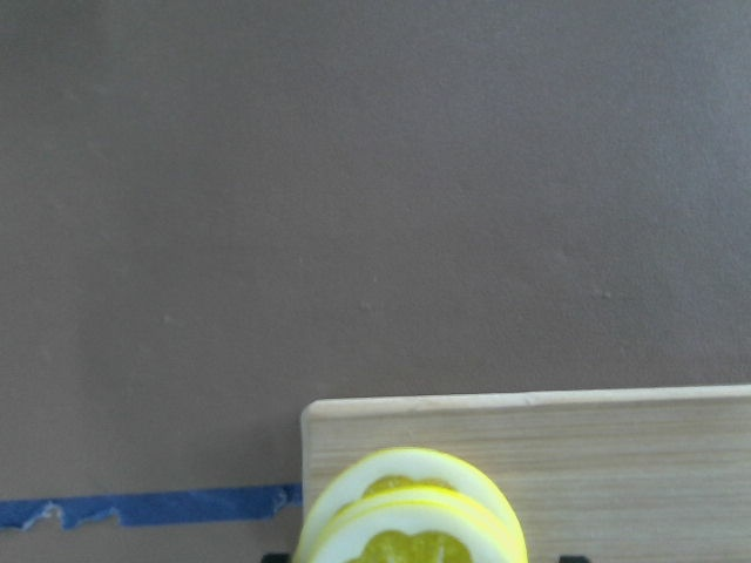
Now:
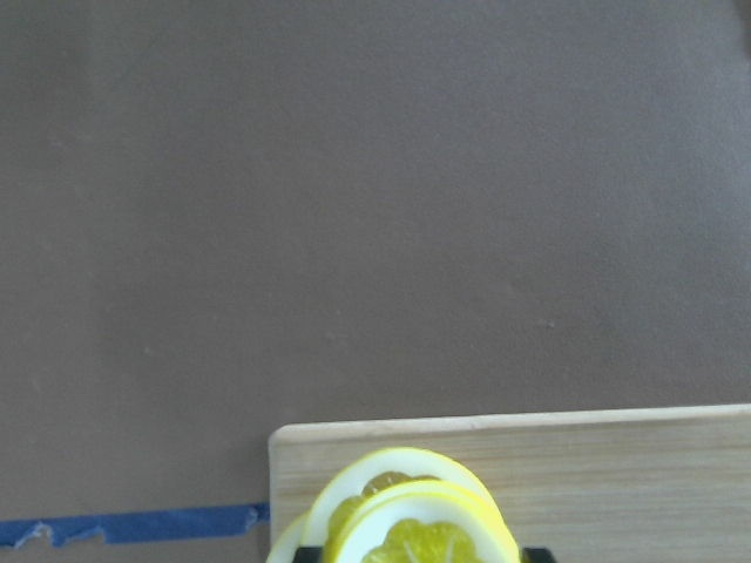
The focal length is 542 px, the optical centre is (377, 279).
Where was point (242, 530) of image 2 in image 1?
[269, 513]
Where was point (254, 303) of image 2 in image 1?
[283, 269]
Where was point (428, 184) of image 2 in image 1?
[473, 143]
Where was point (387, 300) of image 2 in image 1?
[428, 267]
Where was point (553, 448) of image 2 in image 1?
[616, 426]
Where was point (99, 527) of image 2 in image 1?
[113, 508]
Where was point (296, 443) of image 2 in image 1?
[332, 419]
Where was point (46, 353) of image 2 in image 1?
[57, 321]
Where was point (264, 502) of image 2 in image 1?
[295, 483]
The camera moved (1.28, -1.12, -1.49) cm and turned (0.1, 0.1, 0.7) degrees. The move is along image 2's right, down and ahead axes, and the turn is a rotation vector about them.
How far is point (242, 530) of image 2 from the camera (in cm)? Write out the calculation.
In image 1: (269, 513)
Lens distortion: small
With the camera's turn undone = (269, 513) rotated by (-0.1, -0.1, -0.7) degrees = (271, 516)
Disparity in x = 271 - 242 = 29 px
Pixels from centre = 271 - 377 = -106 px
Depth = (focal length · move right - pixels from centre · move ahead) / disparity = (542 · 1.28 - (-106) · (-1.49)) / 29 = (693.76 - 157.94) / 29 = 535.82 / 29 = 18.5 cm
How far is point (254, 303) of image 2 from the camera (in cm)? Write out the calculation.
In image 1: (283, 269)
Lens distortion: small
With the camera's turn undone = (283, 269) rotated by (-0.1, -0.1, -0.7) degrees = (282, 271)
Disparity in y = 271 - 303 = -32 px
Pixels from centre = 271 - 279 = -8 px
Depth = (focal length · move down - pixels from centre · move ahead) / disparity = (542 · (-1.12) - (-8) · (-1.49)) / (-32) = (-607.04 - 11.92) / (-32) = -618.96 / (-32) = 19.3 cm
